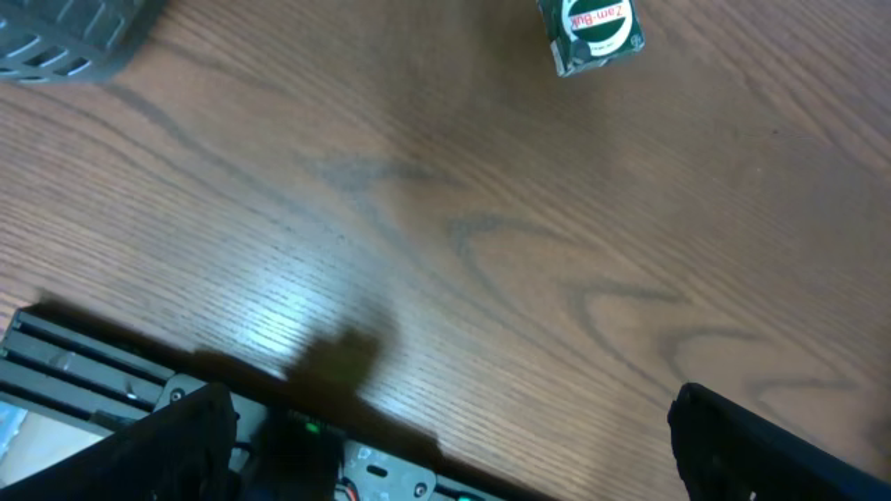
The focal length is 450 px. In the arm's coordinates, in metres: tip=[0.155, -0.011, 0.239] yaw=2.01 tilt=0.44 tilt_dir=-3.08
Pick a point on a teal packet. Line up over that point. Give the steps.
Teal packet: at (595, 34)
Going straight down, the gripper lands at: (389, 277)
Gap right in the image: about 0.144 m
Gap up in the image: about 0.179 m
Image right, in the arm's axes = (cos(yaw), sin(yaw)) = (cos(2.01), sin(2.01)) = (-0.425, 0.905)
Image up, in the arm's axes = (-sin(yaw), cos(yaw)) = (-0.905, -0.425)
Move = gap right * image right + gap up * image up = 0.144 * (-0.425, 0.905) + 0.179 * (-0.905, -0.425) = (-0.223, 0.054) m
Target = tip + move = (0.155, -0.011) + (-0.223, 0.054) = (-0.068, 0.043) m
Length of the move = sqrt((-0.223)^2 + 0.054^2) = 0.229 m
Lined up before moving (within 0.02 m)? 0.229 >= 0.02, so no
